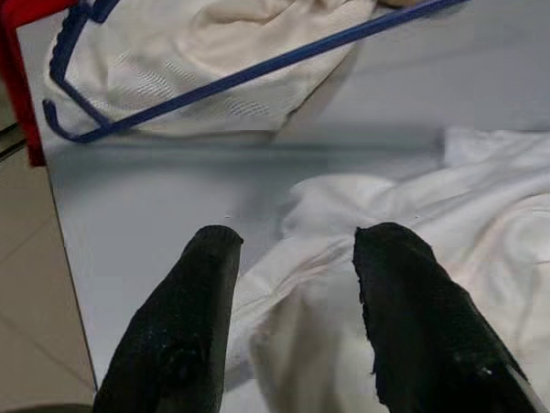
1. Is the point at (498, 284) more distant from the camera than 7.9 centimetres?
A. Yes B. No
A
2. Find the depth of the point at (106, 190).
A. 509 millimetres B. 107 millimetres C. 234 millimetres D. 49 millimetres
C
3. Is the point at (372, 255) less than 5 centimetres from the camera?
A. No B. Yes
A
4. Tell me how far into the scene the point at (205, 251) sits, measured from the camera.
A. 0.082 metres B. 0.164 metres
A
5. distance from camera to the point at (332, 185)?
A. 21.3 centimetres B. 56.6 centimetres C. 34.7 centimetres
A
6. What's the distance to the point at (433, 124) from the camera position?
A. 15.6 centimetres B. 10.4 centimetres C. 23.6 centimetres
C
